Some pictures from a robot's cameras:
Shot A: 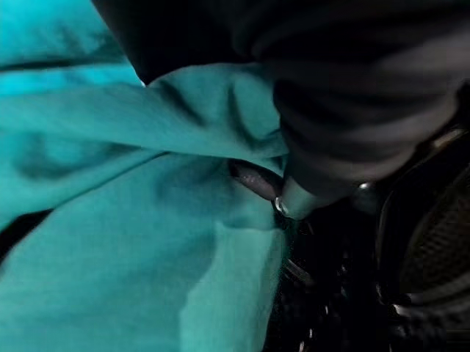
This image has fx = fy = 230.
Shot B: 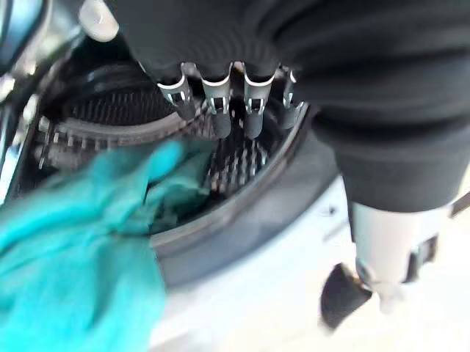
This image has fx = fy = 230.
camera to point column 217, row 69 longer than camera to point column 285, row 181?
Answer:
no
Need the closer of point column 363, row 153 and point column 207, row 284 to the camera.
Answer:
point column 363, row 153
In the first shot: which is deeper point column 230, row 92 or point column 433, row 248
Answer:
point column 433, row 248
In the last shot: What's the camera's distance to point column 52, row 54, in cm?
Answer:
26.6 centimetres
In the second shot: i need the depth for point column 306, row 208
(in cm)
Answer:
18.8 centimetres
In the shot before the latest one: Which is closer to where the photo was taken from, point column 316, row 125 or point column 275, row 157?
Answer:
point column 316, row 125
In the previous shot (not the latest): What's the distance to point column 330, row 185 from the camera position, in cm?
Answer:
8.0 centimetres
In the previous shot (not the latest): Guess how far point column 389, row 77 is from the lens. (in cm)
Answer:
4.4 centimetres
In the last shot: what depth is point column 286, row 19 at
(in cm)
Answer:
4.7 centimetres
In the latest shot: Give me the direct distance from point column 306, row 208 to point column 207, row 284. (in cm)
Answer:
9.9 centimetres
